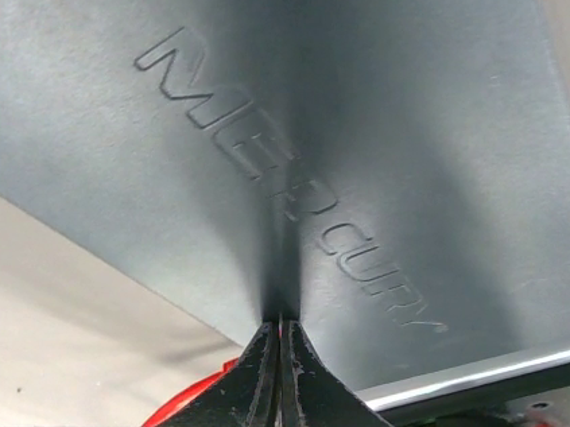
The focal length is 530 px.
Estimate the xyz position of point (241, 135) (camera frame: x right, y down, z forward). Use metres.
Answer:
(-0.008, -0.014, 0.095)

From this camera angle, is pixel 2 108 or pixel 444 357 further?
pixel 444 357

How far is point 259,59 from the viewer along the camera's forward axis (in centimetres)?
8.4

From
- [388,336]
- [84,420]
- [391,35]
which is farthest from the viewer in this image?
[84,420]

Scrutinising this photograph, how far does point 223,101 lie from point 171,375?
0.167 m

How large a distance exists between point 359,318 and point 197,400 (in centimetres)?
6.6

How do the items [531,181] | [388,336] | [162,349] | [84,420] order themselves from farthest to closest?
[84,420], [162,349], [388,336], [531,181]

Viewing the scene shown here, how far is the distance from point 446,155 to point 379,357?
8.3 cm

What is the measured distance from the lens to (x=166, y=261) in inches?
4.84

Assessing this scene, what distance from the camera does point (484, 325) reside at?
144 mm

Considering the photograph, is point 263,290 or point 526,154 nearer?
point 526,154

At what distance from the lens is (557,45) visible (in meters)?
0.107

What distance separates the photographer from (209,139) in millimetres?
96

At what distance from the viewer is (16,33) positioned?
0.262ft

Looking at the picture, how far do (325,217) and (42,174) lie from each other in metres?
0.056

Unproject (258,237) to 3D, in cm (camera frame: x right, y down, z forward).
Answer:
(-0.6, 0.6, 11.7)

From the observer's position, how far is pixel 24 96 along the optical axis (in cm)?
8.8

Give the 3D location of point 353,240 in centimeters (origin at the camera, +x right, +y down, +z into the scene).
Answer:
(1.5, 0.6, 11.7)

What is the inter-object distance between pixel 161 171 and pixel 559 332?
0.387ft

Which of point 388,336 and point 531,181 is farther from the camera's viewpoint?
point 388,336

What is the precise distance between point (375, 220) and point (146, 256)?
0.053 metres

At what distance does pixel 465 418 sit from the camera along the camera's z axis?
9.24 inches

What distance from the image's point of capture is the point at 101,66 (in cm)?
8.4
